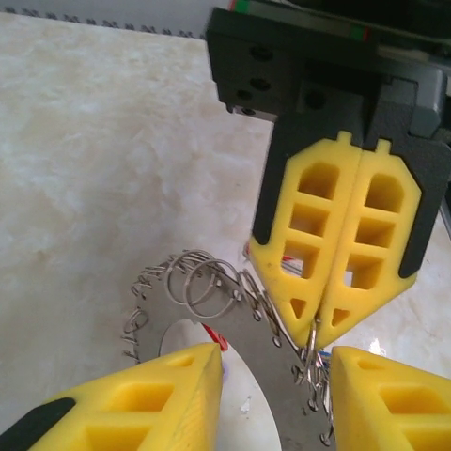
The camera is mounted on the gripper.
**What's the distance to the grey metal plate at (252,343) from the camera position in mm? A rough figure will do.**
129mm.

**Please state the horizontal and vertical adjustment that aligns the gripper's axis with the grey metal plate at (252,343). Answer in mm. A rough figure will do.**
Left 9mm, then down 21mm.

